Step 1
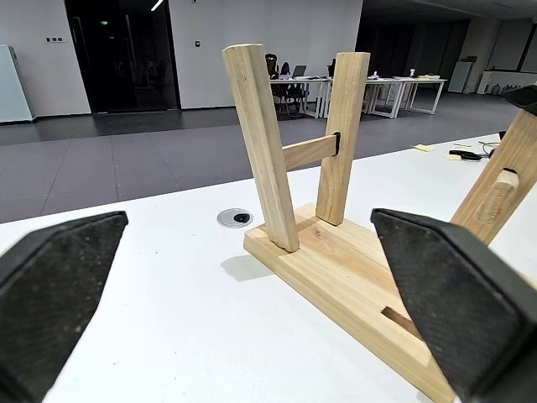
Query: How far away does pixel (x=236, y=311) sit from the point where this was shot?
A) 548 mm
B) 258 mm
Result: B
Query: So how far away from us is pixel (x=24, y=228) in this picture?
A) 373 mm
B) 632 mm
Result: A
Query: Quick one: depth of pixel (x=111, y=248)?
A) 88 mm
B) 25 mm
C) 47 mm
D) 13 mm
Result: A
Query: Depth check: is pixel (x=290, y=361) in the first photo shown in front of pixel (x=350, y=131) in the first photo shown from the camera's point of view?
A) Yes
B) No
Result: A
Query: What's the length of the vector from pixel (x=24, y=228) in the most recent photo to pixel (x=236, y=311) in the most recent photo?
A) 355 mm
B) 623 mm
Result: A
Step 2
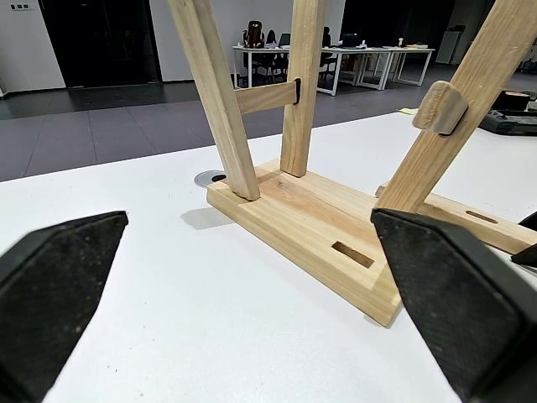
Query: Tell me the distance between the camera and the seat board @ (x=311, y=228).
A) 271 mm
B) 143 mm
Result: A
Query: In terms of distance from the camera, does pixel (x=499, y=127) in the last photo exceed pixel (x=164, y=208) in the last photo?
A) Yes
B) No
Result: A
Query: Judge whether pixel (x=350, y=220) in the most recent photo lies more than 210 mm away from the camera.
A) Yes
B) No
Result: A
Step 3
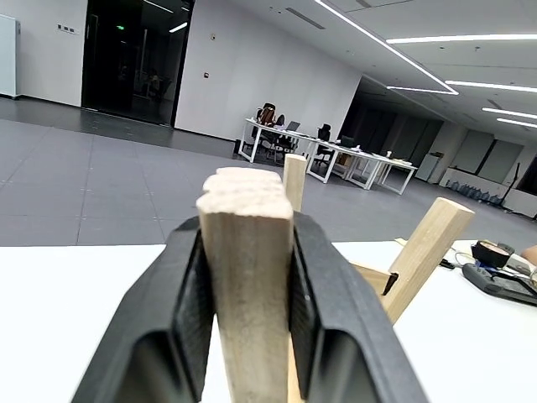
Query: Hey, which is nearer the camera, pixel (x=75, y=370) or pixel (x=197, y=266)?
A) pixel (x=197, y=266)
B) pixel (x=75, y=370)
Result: A
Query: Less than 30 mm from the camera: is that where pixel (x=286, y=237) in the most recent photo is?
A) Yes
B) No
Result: B
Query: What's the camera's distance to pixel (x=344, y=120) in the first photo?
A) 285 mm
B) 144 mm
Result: A
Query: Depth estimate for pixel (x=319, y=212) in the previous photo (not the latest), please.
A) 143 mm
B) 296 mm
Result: B
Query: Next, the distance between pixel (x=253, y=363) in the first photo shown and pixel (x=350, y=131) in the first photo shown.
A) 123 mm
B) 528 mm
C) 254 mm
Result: C
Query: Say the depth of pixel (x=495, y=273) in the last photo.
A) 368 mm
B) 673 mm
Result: B
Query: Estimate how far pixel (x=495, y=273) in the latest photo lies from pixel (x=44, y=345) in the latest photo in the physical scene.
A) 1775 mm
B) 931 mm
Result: B
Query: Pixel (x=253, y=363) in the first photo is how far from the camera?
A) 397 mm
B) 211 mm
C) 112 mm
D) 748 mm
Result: B
